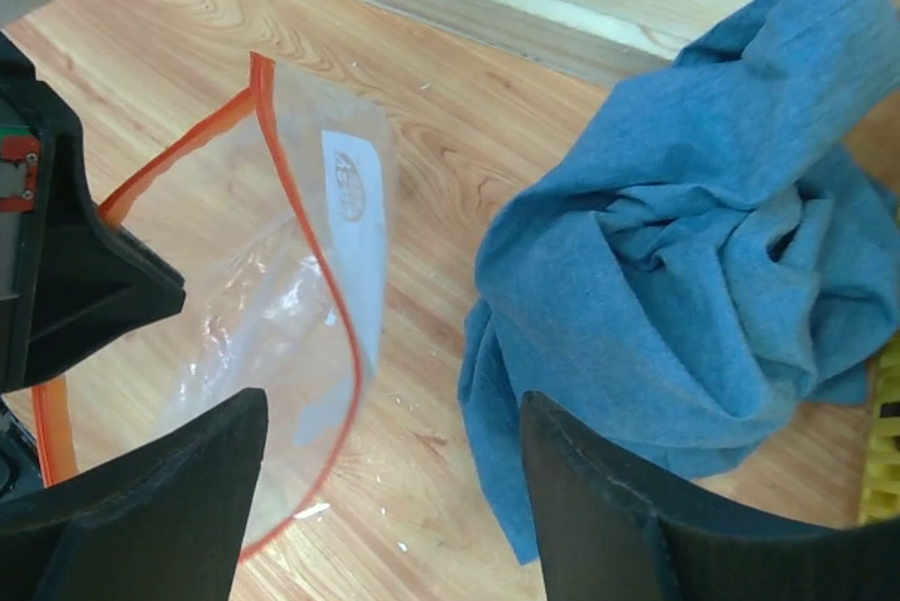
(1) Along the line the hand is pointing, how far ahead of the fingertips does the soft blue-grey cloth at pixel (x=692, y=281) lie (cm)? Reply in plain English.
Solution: 9.6 cm forward.
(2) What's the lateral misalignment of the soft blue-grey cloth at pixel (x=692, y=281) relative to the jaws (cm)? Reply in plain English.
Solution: Something like 12.5 cm right.
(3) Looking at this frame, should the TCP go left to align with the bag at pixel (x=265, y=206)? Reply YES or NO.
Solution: YES
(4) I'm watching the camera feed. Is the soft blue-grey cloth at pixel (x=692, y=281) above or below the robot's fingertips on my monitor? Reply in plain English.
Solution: In the picture, the soft blue-grey cloth at pixel (x=692, y=281) is above the robot's fingertips.
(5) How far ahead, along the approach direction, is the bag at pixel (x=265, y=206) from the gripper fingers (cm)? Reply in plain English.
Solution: 28.9 cm forward.
